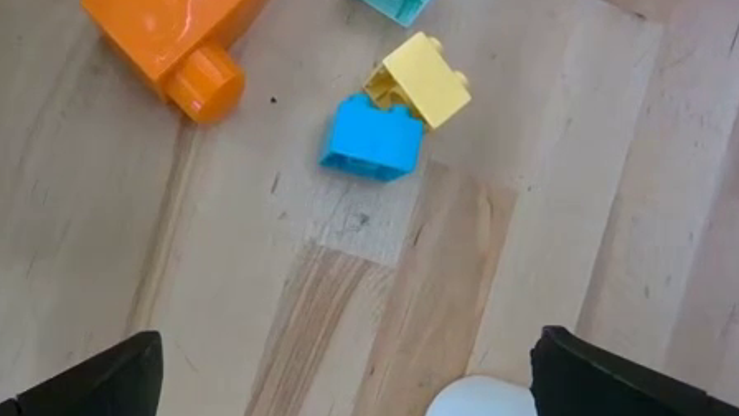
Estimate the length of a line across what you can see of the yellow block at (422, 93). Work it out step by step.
Physical size ≈ 3.2 cm
Endpoints: (390, 52), (444, 121)
Size in pixels = sqrt((444 - 390)^2 + (121 - 52)^2) = 88 px
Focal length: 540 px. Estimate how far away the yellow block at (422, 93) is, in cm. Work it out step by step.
Distance = focal length * physical size / size in pixels = 540 * 3.2 / 88 = 19.6 cm
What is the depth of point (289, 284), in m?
0.222
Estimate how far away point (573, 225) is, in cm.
23.5
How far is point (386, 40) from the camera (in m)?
0.224
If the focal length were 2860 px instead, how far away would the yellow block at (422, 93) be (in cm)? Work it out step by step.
Distance = focal length * physical size / size in pixels = 2860 * 3.2 / 88 = 104.0 cm
